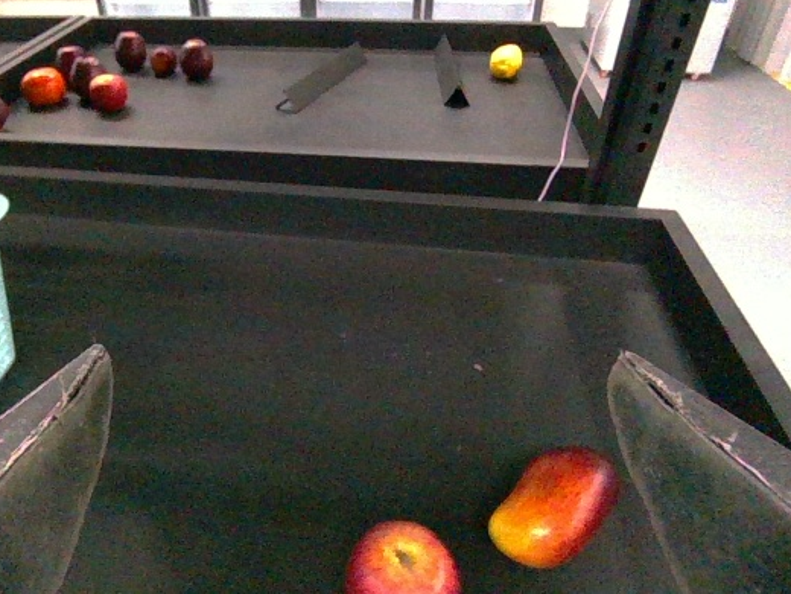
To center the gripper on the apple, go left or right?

Right

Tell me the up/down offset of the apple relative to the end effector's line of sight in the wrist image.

Down: 32.3 cm

